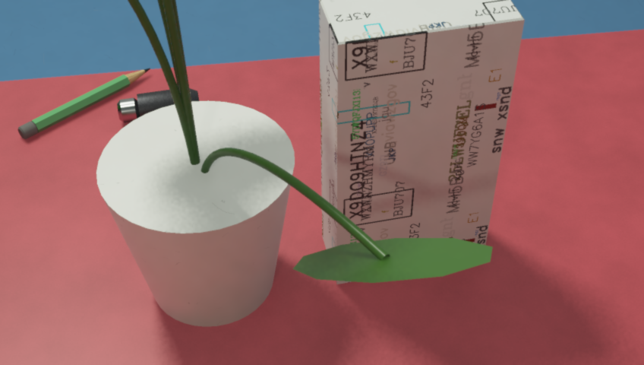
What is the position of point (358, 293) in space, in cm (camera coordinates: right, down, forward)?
(2.1, 6.2, 49.2)

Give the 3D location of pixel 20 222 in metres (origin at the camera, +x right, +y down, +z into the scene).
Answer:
(-0.183, 0.024, 0.535)

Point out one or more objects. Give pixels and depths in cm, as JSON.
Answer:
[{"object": "box", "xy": [414, 114], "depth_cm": 42.3}]

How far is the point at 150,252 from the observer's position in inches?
16.81

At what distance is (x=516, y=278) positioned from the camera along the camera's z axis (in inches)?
19.65

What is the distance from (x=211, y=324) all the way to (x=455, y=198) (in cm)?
14.8

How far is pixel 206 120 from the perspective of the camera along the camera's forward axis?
0.464m

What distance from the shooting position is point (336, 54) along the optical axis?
0.392 meters

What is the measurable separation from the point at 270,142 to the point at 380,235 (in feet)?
0.262

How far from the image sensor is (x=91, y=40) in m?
1.949

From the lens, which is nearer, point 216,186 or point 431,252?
point 431,252

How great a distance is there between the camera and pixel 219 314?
0.468m

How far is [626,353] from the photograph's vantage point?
0.461 meters

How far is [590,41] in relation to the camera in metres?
0.670

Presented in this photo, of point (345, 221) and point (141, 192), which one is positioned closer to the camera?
point (345, 221)

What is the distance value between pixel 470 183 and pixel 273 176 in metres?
0.107

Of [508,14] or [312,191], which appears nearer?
[312,191]

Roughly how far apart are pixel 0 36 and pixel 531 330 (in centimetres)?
175.6
